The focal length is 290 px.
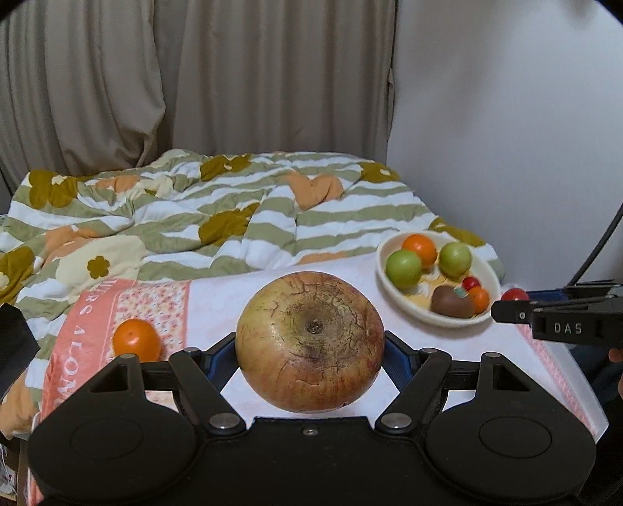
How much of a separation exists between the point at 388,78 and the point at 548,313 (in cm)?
142.1

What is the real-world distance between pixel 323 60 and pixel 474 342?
135.6 cm

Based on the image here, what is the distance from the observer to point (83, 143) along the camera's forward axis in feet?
3.038

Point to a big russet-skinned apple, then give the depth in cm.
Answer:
(310, 341), 11.6 cm

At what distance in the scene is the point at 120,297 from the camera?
1.143 ft

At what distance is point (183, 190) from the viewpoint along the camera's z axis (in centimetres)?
97.9

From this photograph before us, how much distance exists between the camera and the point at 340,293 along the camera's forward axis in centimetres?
13.1

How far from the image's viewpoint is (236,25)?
91.3 cm

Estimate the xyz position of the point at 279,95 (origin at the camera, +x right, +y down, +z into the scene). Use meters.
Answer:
(-0.151, -0.833, 1.194)

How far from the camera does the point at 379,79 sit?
1.195 m

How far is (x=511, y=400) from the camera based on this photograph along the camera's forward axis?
2.36 inches

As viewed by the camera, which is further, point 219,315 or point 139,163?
point 139,163

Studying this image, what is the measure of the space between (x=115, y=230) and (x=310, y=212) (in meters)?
0.633

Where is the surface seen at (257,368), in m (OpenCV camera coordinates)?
(-0.022, 0.040, 0.115)

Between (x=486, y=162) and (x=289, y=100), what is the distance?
95.0 cm

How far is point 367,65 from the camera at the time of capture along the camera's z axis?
3.851 ft

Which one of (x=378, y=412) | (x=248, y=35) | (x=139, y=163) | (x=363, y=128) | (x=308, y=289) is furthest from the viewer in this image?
(x=363, y=128)

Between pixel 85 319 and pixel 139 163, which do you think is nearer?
pixel 85 319
